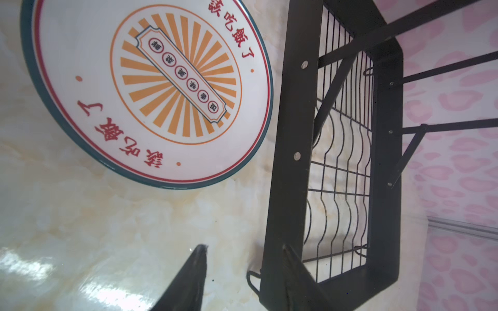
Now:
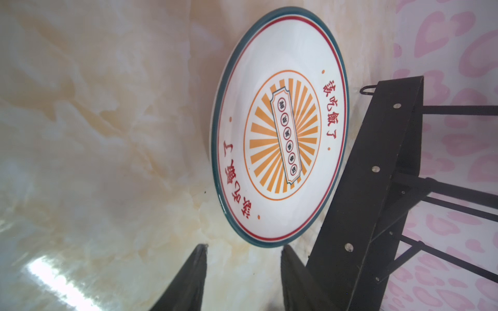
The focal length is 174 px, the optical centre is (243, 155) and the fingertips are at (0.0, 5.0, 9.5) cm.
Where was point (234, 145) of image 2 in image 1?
[105, 103]
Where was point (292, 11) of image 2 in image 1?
out of view
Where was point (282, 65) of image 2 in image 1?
[133, 5]
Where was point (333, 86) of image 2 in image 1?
[219, 2]
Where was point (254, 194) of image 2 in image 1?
[164, 144]
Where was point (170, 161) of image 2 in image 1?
[38, 142]
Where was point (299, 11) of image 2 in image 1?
out of view
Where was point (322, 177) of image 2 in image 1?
[256, 102]
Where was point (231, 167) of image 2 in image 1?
[109, 125]
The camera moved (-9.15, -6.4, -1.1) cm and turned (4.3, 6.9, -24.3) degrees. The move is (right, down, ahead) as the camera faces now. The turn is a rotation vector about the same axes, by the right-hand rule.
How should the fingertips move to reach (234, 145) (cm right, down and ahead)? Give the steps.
Match in image 1: (105, 103)
Lens distortion: small
Corrected for the turn = (105, 103) rotated by (-4.3, -6.9, 24.3) degrees = (108, 53)
Parallax in x = 108 - 234 = -126 px
Pixels from centre = 108 - 243 = -135 px
Depth = (focal length * move right - pixels from centre * move ahead) / parallax = (174 * (-9.15) - (-135) * (-1.1)) / (-126) = (-1592.1 - 148.5) / (-126) = -1740.6 / (-126) = 13.8 cm
Right of the camera = (x - centre x) * depth / focal length = (234 - 243) * 13.8 / 174 = -0.7 cm
Down from the camera = (y - centre y) * depth / focal length = (145 - 155) * 13.8 / 174 = -0.8 cm
From the fingertips = (right, down, depth) - fingertips = (-0.7, -0.8, 13.8) - (0.0, 5.0, 9.5) = (-0.7, -5.8, 4.3) cm
Between the fingers? no
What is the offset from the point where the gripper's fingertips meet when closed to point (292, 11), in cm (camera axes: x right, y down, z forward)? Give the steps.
Match in image 1: out of view, so can't triangulate
Depth ≈ 12.9 cm
Right of the camera ≈ 3.6 cm
Down from the camera ≈ -10.0 cm
From the fingertips = (right, down, depth) - fingertips = (3.6, -10.0, 12.9) - (0.0, 5.0, 9.5) = (3.6, -15.0, 3.4) cm
Between the fingers? no
